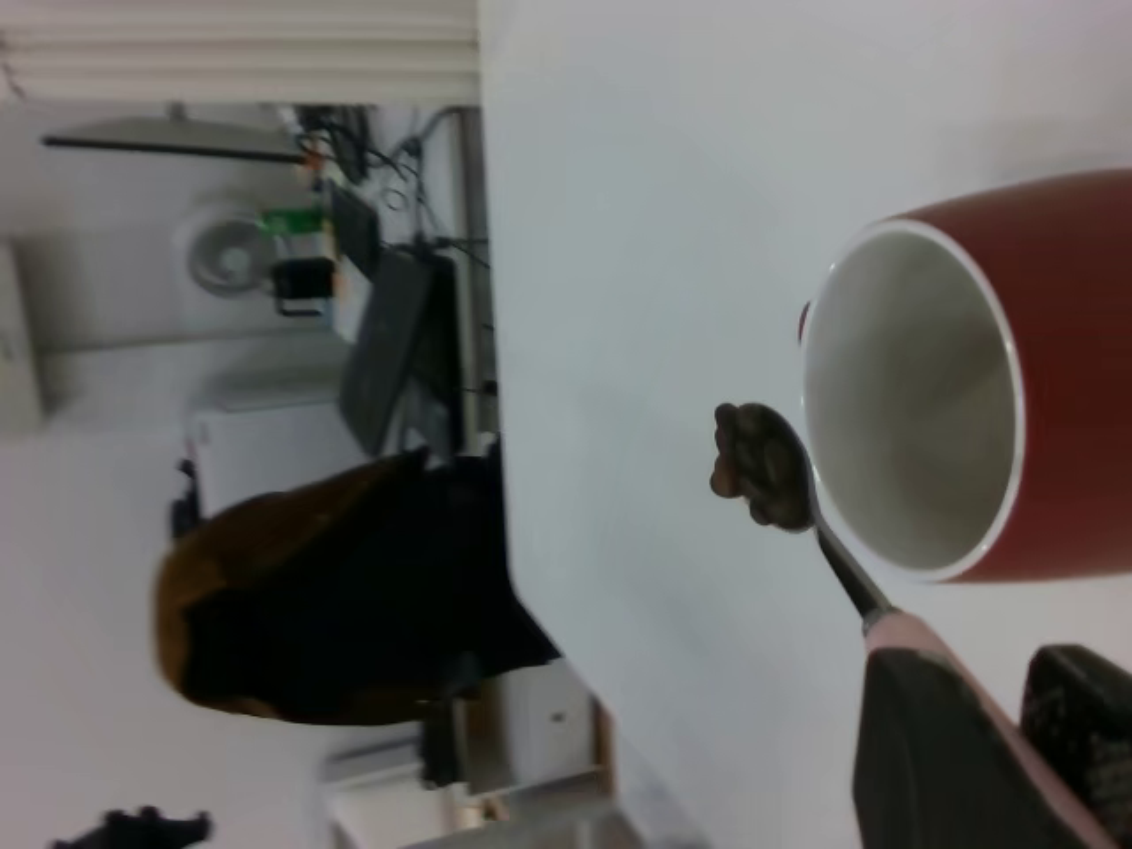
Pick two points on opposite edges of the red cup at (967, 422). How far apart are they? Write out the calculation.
Physical size ~ 7.8 cm
Edge pixels: (967, 197), (967, 579)
Apparent size = 579 - 197 = 382 px
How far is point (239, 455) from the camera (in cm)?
288.6
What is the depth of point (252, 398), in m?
2.968
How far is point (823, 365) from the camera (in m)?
0.262
